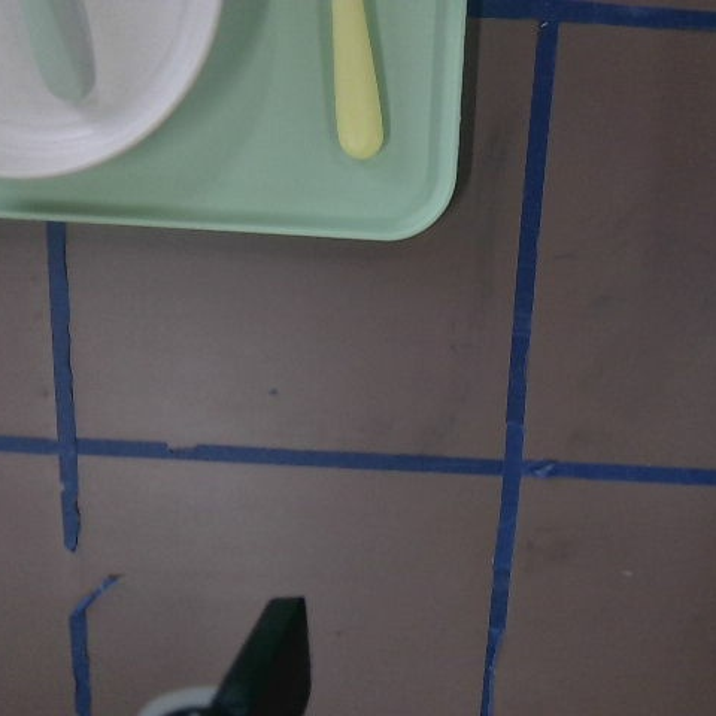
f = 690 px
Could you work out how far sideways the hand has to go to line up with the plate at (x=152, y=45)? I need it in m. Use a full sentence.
Lining my fingers up with the plate at (x=152, y=45) takes a sideways move of 0.160 meters left.
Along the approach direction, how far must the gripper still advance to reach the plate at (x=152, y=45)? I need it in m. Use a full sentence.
Ignoring sideways offset, the plate at (x=152, y=45) is ahead of the fingertips along the approach axis by 0.185 meters.
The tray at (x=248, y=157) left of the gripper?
yes
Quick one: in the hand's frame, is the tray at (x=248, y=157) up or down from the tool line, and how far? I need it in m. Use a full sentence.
The up/down move of the end effector in its own frame that lines it up with the tray at (x=248, y=157) is 0.138 meters up.
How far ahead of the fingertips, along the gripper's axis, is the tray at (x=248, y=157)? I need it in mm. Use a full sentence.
Projected onto the approach axis, the distance from the fingertips to the tray at (x=248, y=157) comes to 196 millimeters.
